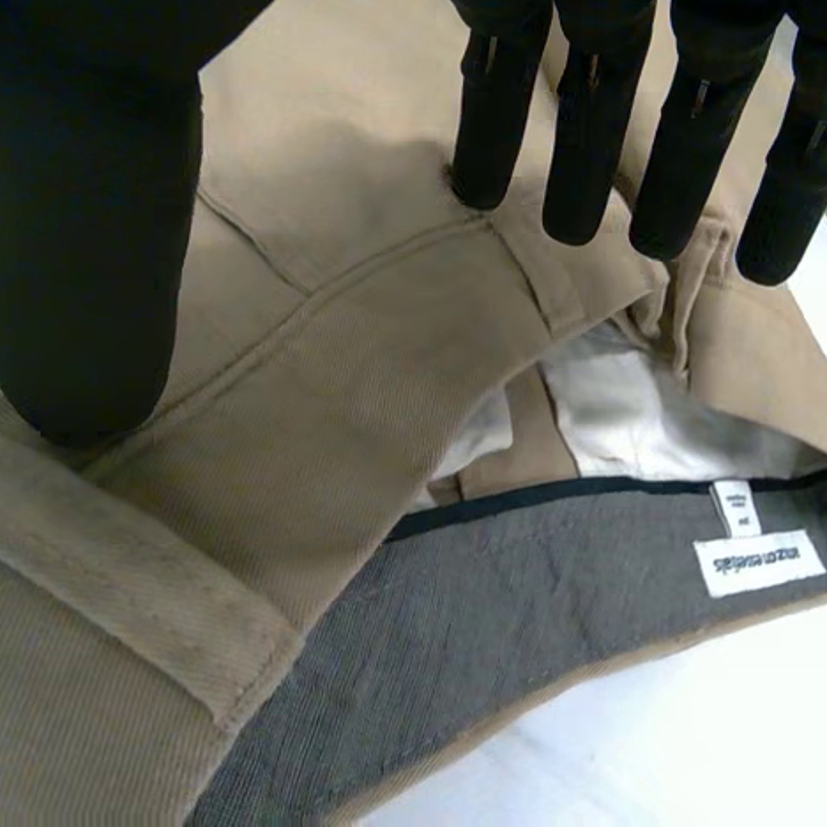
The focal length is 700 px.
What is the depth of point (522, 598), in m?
0.160
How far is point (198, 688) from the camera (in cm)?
10.4
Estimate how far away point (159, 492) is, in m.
0.121
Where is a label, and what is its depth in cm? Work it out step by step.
Pixel: (753, 562)
Edges: (756, 538), (765, 586)
Size in pixels = √((765 - 756)² + (586 - 538)²) = 49 px
True size ≈ 1.5 cm
Depth = focal length × true size / size in pixels = 700 × 1.5 / 49 = 21.4 cm
